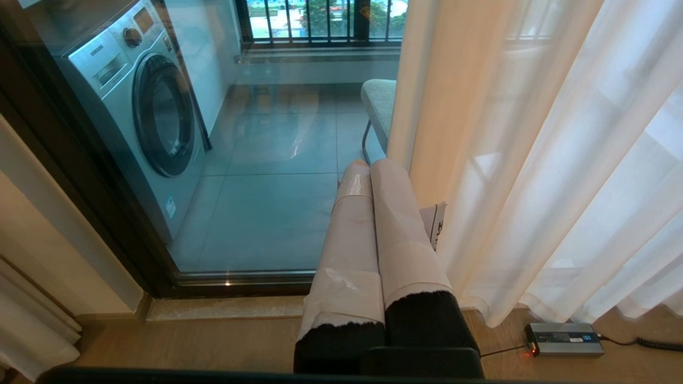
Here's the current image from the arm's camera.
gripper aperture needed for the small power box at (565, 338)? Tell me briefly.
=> The small power box at (565, 338) measures 105 millimetres across.
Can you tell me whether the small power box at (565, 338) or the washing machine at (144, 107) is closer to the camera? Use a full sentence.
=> Of the small power box at (565, 338) and the washing machine at (144, 107), nearest the camera position is the washing machine.
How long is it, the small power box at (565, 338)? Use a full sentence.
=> The maximum extent of the small power box at (565, 338) is roughly 240 millimetres.
